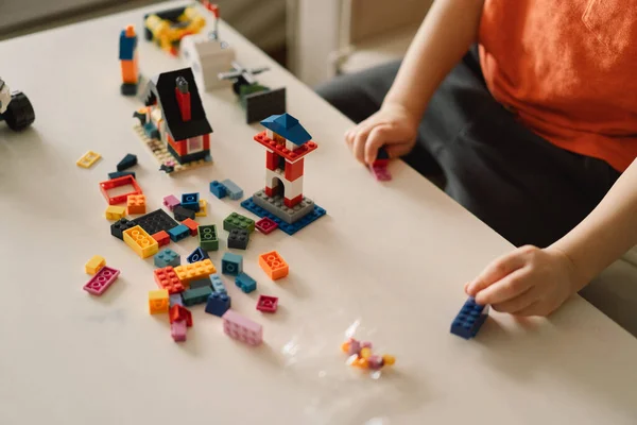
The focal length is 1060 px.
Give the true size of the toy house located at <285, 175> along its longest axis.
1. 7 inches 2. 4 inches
2. 4 inches
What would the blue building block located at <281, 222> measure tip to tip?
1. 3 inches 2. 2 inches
1. 3 inches
